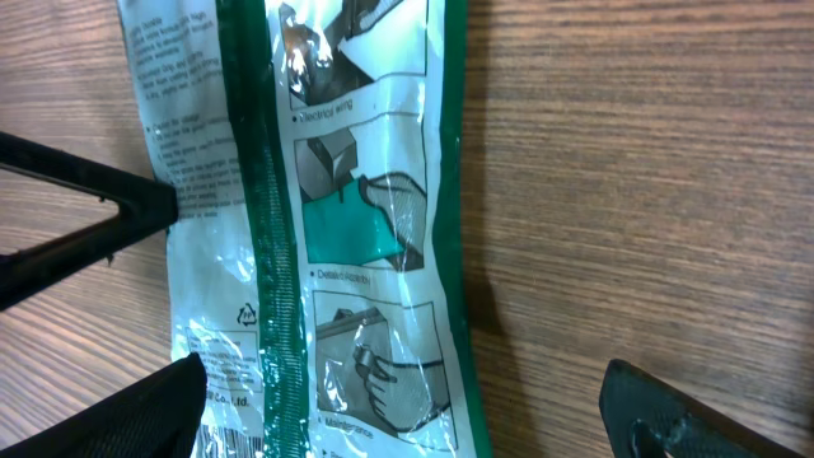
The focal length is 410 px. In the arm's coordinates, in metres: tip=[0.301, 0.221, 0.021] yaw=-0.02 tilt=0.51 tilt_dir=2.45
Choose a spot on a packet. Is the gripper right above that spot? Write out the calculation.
Packet: at (300, 90)
Spot straight below the gripper: (422, 357)
Offset right in the picture ≈ -0.041 m
Offset up in the picture ≈ 0.071 m
Picture right, in the arm's axes = (cos(yaw), sin(yaw)) = (cos(-0.02), sin(-0.02)) = (1.000, -0.020)
Picture up, in the arm's axes = (-sin(yaw), cos(yaw)) = (0.020, 1.000)
Move = offset right × picture right + offset up × picture up = -0.041 × (1.000, -0.020) + 0.071 × (0.020, 1.000) = (-0.040, 0.072) m
Goal = tip + move = (0.301, 0.221) + (-0.040, 0.072) = (0.261, 0.293) m
Length of the move = √((-0.040)² + 0.072²) = 0.082 m
Lined up (within 0.02 m)? 0.082 ≥ 0.02, so no
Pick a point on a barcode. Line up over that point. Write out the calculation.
Barcode: at (216, 437)
Spot straight below the gripper: (422, 357)
Offset right in the picture ≈ -0.087 m
Offset up in the picture ≈ -0.052 m
Picture right, in the arm's axes = (cos(yaw), sin(yaw)) = (cos(-0.02), sin(-0.02)) = (1.000, -0.020)
Picture up, in the arm's axes = (-sin(yaw), cos(yaw)) = (0.020, 1.000)
Move = offset right × picture right + offset up × picture up = -0.087 × (1.000, -0.020) + (-0.052) × (0.020, 1.000) = (-0.088, -0.050) m
Goal = tip + move = (0.301, 0.221) + (-0.088, -0.050) = (0.213, 0.171) m
Length of the move = √((-0.088)² + (-0.050)²) = 0.101 m
Already lined up (within 0.02 m)? 0.101 ≥ 0.02, so no
